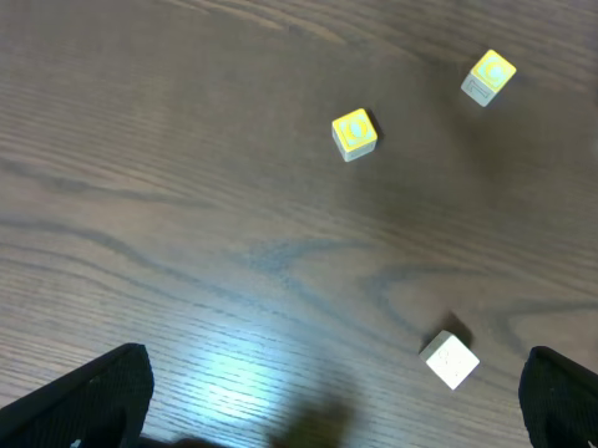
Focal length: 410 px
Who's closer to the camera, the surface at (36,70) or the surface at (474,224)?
the surface at (474,224)

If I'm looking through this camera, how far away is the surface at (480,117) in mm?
357 mm

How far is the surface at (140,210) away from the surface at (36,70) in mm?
174 mm

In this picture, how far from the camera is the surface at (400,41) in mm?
375 mm

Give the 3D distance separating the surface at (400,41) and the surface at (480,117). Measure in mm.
104 mm

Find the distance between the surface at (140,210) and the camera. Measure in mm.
371 mm

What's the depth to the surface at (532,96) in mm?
356 mm

